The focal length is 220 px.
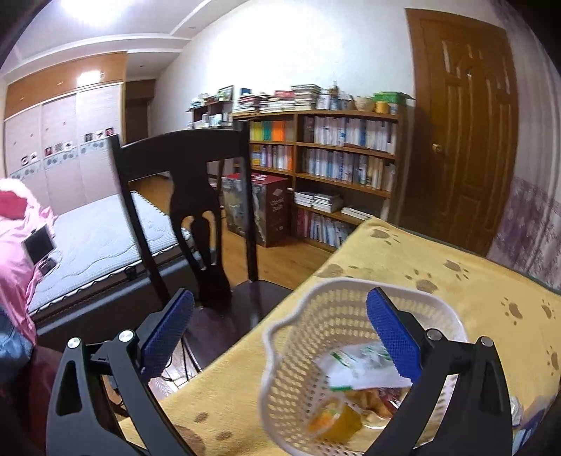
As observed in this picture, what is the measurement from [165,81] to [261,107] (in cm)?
345.3

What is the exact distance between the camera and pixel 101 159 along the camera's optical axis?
248.3cm

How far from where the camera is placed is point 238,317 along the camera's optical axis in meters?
0.601

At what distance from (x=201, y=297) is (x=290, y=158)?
4.840 feet

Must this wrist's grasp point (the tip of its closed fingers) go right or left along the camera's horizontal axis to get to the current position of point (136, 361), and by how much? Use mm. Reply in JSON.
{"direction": "left", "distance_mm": 50}

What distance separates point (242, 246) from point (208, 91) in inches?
90.93

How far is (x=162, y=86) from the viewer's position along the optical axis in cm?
343.7

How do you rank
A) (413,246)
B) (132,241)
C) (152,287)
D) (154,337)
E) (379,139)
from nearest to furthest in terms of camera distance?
(154,337) → (413,246) → (152,287) → (132,241) → (379,139)

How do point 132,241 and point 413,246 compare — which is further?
point 132,241

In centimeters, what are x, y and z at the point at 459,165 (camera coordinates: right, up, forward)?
(123.7, 44.3, 104.2)

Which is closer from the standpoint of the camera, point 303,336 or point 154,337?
point 154,337

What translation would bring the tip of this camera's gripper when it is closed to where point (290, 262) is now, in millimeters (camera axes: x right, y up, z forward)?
(93, -214, 1512)

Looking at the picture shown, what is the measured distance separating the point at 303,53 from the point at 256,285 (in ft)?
6.419

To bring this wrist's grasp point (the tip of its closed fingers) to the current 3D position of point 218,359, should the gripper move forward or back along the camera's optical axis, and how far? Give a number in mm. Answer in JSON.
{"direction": "forward", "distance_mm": 50}

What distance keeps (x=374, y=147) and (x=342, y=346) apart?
4.628ft

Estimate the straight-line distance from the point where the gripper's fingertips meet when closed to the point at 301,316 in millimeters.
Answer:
57

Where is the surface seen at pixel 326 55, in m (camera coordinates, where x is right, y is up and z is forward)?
(0.406, 1.470, 1.342)

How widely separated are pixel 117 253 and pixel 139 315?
355 millimetres

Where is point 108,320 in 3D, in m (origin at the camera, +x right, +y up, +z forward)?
(-0.832, -0.442, 0.739)

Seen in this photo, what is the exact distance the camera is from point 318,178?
1.635 meters

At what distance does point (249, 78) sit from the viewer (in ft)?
6.429

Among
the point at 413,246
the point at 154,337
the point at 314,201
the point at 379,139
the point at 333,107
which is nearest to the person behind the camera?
the point at 154,337

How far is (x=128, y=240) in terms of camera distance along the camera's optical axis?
106.0 cm

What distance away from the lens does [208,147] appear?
0.534 meters

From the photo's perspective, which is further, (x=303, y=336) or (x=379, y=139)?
(x=379, y=139)

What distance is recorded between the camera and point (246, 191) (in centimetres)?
65.7

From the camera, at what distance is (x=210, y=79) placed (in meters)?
2.386
